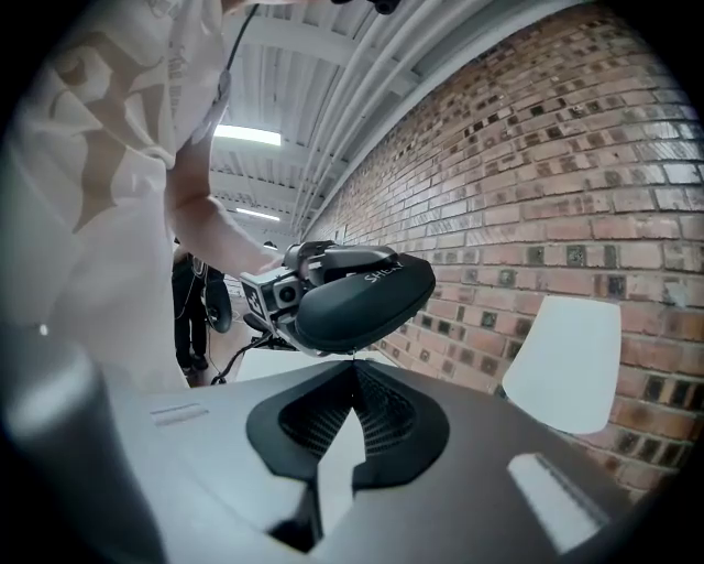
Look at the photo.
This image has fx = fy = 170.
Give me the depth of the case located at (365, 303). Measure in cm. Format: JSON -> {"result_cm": 11.4}
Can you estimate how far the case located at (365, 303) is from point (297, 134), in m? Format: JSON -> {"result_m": 2.872}
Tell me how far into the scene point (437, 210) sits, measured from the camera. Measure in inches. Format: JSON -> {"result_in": 24.5}
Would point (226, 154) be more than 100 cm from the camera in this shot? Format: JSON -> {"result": true}
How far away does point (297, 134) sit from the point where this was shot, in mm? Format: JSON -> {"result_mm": 1891}
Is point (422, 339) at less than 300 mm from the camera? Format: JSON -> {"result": false}
